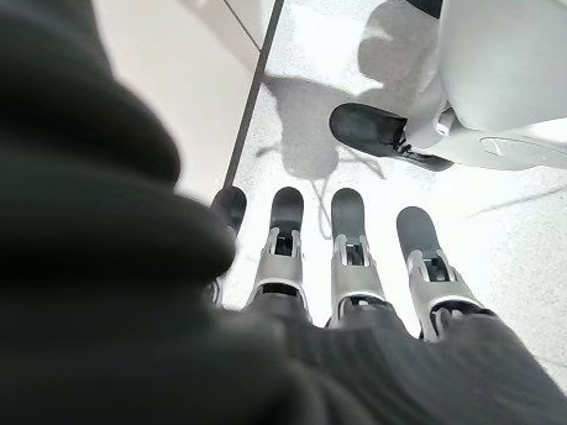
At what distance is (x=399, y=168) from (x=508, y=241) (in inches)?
6.76

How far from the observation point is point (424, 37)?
518 mm

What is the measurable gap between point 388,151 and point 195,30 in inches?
11.49

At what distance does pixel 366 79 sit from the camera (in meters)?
0.529

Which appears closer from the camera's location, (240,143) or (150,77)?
(150,77)

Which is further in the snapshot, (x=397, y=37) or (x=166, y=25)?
(x=397, y=37)

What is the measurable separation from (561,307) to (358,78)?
16.23 inches

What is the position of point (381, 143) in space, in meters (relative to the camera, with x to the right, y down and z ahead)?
(0.131, -0.092, 0.493)

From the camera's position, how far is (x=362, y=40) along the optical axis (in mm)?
529

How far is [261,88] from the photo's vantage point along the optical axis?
0.548m

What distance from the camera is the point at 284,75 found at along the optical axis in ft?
1.782

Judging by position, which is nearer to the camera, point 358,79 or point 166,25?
point 166,25

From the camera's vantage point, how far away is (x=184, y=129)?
36.5cm

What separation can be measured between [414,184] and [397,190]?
25mm

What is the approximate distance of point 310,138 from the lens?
54.0 cm

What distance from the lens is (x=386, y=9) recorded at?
0.524 meters

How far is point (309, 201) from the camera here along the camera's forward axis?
1.784 feet

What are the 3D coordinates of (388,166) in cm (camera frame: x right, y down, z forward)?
(14.9, -6.6, 52.5)

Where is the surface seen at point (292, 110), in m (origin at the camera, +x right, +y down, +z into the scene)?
(0.013, -0.152, 0.543)

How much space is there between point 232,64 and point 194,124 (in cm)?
9.8

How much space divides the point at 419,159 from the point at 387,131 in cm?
6.0
